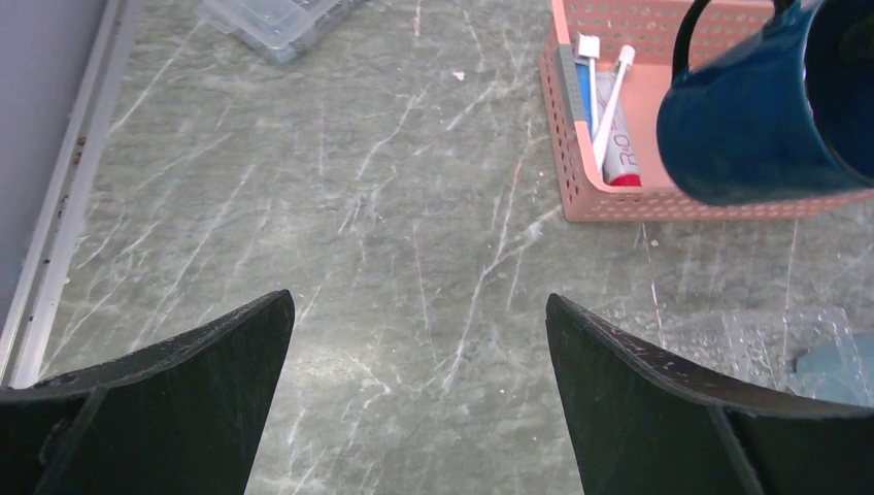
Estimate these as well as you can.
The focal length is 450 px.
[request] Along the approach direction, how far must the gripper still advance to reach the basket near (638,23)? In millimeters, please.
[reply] 382 millimeters forward.
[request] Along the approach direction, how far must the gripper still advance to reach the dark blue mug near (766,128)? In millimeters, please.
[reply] 85 millimeters forward.
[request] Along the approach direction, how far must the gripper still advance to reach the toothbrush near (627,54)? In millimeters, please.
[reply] 373 millimeters forward.
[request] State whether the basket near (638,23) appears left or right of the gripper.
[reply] Hmm, right.
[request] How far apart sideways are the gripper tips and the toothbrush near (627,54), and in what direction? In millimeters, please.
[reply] 203 millimeters to the right, roughly.
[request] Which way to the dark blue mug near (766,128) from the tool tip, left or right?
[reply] My answer: right.
